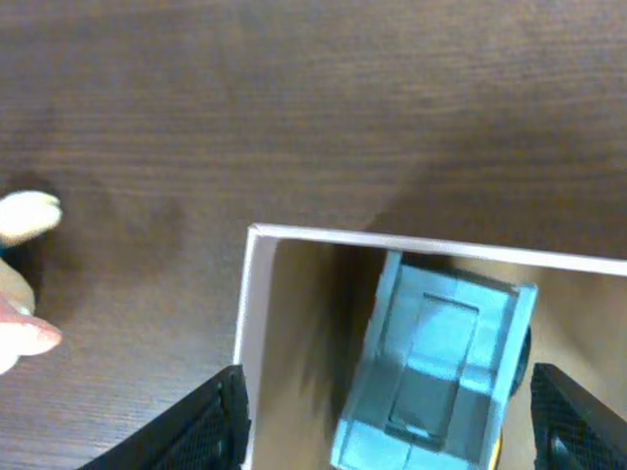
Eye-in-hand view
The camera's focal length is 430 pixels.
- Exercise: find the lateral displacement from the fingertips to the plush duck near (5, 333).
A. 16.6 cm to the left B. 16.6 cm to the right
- A.
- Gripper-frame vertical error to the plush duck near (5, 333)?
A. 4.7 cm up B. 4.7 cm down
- B.
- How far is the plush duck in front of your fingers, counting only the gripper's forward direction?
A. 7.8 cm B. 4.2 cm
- A.
